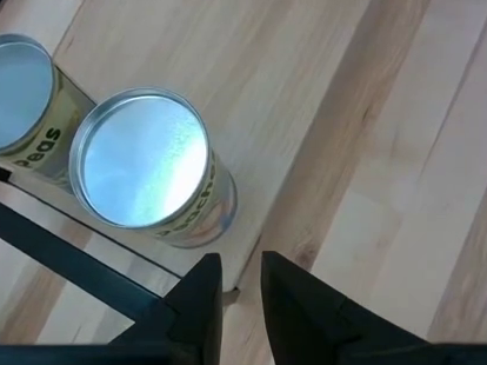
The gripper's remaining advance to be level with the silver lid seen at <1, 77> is 120 mm.
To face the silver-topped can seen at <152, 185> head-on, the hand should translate 34 mm to the left and 4 mm up.
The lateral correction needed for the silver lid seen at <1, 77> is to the left.
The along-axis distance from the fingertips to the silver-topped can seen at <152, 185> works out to 68 mm.
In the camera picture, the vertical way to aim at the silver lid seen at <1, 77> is up.
